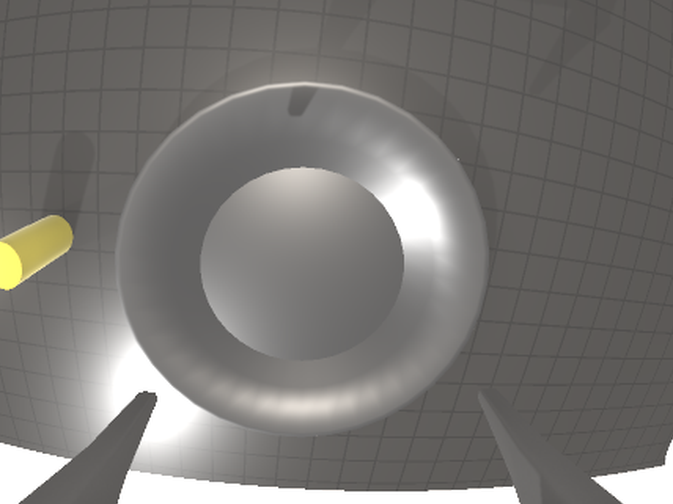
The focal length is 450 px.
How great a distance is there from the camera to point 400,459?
10.74 inches

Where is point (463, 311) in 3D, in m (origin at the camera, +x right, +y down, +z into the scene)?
(0.065, 0.030, 0.223)

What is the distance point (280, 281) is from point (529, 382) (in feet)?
0.56

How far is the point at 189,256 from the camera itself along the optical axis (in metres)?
0.22

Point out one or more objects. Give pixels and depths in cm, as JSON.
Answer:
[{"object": "plate", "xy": [302, 259], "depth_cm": 22.4}, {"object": "cylinder", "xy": [27, 252], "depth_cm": 16.8}]

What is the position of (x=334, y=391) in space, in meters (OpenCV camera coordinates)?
(-0.001, 0.076, 0.238)

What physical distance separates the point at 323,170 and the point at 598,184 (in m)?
0.16

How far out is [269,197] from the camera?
0.21m

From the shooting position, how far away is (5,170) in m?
0.20

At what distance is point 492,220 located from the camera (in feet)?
0.76

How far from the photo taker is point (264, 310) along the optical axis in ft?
0.75

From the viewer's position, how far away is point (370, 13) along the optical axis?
19.6 centimetres

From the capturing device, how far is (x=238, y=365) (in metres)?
0.23

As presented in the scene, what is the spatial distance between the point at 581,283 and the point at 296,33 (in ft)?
0.69
